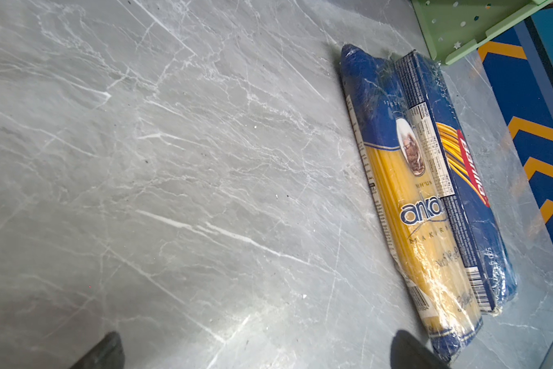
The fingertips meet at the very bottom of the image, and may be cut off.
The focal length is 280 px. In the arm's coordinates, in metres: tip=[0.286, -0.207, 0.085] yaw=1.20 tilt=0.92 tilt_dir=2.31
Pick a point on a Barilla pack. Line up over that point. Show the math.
Barilla pack: pixel (475, 222)
Going straight down, the gripper lands at: (188, 327)
Offset right in the picture ≈ 0.278 m
Offset up in the picture ≈ 0.077 m
Picture right, in the arm's axes = (cos(yaw), sin(yaw)) = (cos(1.20), sin(1.20)) = (0.362, 0.932)
Picture up, in the arm's axes = (-sin(yaw), cos(yaw)) = (-0.932, 0.362)
Move = offset right * picture right + offset up * picture up = 0.278 * (0.362, 0.932) + 0.077 * (-0.932, 0.362) = (0.029, 0.287) m
Goal = tip + move = (0.286, -0.207) + (0.029, 0.287) = (0.315, 0.080) m
Length of the move = sqrt(0.029^2 + 0.287^2) = 0.288 m
Lined up already (within 0.02 m)? 0.288 >= 0.02, so no
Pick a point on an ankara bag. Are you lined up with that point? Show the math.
Ankara bag: pixel (411, 222)
Going straight down, the gripper lands at: (188, 327)
Offset right in the picture ≈ 0.187 m
Offset up in the picture ≈ 0.071 m
Picture right, in the arm's axes = (cos(yaw), sin(yaw)) = (cos(1.20), sin(1.20)) = (0.362, 0.932)
Picture up, in the arm's axes = (-sin(yaw), cos(yaw)) = (-0.932, 0.362)
Move = offset right * picture right + offset up * picture up = 0.187 * (0.362, 0.932) + 0.071 * (-0.932, 0.362) = (0.002, 0.200) m
Goal = tip + move = (0.286, -0.207) + (0.002, 0.200) = (0.288, -0.007) m
Length of the move = sqrt(0.002^2 + 0.200^2) = 0.200 m
Lined up (within 0.02 m)? 0.200 >= 0.02, so no
